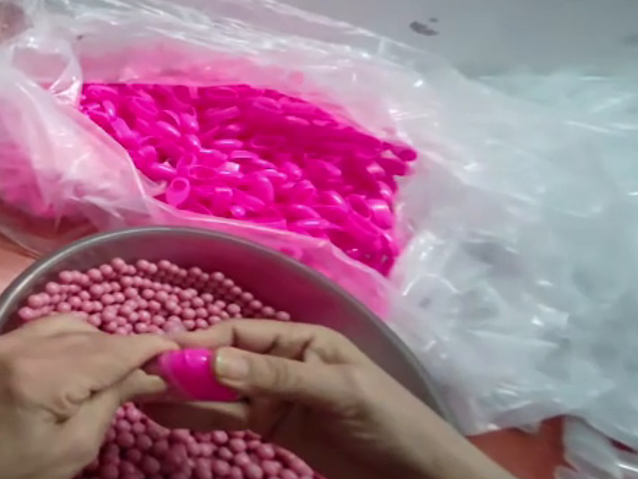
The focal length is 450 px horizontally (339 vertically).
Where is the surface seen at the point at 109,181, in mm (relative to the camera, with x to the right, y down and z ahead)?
(-159, -61, 360)

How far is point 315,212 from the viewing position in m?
0.494

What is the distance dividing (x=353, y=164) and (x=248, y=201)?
0.149 m

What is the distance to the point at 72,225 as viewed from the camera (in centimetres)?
36.8

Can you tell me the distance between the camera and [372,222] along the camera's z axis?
0.517 m

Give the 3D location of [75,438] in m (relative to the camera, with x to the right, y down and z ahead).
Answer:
(-0.082, 0.100, 0.162)

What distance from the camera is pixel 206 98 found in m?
0.504

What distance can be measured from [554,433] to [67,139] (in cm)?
56.7

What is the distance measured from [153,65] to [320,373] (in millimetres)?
464

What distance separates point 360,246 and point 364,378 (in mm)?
298

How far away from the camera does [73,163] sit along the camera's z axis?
342 millimetres

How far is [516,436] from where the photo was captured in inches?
22.23

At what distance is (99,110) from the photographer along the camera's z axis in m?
0.416

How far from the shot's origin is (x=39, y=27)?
0.382 m

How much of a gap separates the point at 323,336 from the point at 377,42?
1.495ft

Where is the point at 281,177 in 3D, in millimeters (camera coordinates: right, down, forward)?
(-30, -81, 490)

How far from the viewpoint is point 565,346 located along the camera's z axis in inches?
21.45
